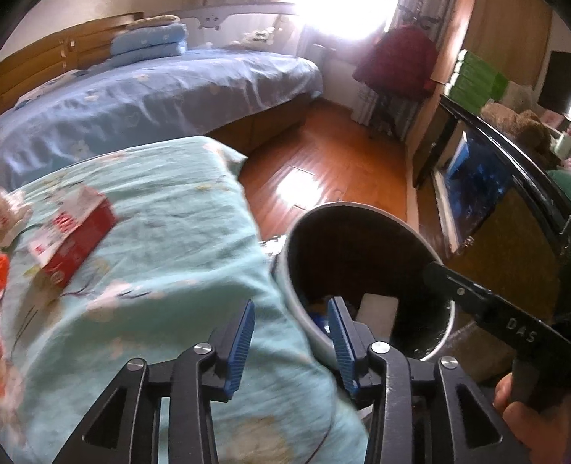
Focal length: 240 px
Input: Between pixel (257, 217) and pixel (245, 260), how far is it, in m?
Output: About 0.690m.
Input: At which pixel can you see the round grey trash bin, and how far away, in m?
Output: (370, 256), 0.296m
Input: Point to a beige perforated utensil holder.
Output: No beige perforated utensil holder in this image.
Input: From the camera, how far is the teal floral cloth near (165, 249), in m?
Output: About 0.156m.
Input: What's the distance from my viewpoint to pixel (98, 209), in m?
Output: About 0.141m.
